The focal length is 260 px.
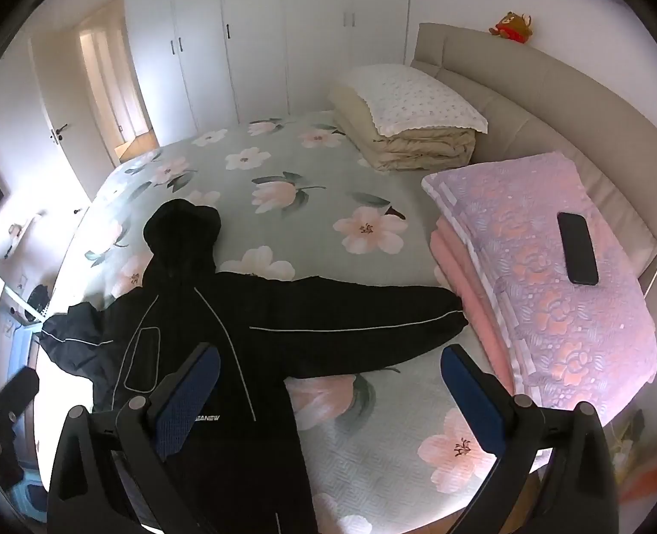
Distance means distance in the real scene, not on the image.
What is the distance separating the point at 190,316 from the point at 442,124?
1055mm

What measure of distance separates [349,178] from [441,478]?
0.982m

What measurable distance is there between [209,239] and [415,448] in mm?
763

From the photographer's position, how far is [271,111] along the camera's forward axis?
6.176 feet

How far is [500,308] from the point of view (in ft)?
1.425

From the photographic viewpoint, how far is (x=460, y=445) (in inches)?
16.41

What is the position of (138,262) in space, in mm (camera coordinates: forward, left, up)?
(710, 643, 14)

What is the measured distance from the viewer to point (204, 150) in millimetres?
1129

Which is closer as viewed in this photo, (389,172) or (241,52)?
(389,172)

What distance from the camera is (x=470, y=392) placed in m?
0.080

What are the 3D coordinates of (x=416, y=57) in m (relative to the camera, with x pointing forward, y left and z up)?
(1.151, -0.541, 1.293)

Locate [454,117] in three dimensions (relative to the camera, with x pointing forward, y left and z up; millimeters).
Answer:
(811, -490, 588)

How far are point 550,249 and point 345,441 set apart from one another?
58.0 cm

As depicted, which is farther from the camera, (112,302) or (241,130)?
(241,130)

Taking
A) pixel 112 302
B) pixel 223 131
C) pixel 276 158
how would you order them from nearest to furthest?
pixel 112 302 < pixel 276 158 < pixel 223 131

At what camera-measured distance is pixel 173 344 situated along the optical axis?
542 millimetres

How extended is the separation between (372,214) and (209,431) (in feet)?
2.511

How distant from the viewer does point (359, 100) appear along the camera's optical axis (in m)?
0.944

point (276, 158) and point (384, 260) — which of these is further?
point (276, 158)

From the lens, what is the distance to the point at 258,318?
591 millimetres

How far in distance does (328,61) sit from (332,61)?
0.104 ft

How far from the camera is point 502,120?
756 millimetres

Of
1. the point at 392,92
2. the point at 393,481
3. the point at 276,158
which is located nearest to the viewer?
the point at 393,481
